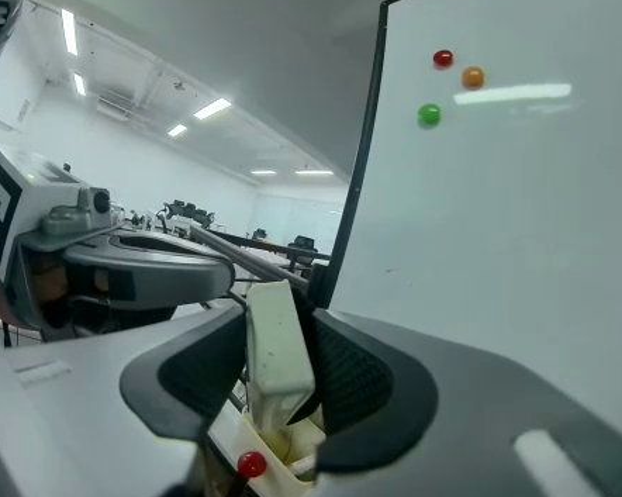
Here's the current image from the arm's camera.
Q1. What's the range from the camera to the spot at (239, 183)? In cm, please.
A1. 579.3

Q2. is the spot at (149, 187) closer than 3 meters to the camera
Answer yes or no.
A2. no

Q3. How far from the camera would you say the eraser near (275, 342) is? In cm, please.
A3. 9.3

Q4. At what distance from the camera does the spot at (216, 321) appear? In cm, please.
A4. 8.5

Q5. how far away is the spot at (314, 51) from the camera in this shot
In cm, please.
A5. 167.3

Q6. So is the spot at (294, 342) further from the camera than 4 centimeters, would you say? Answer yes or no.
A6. yes

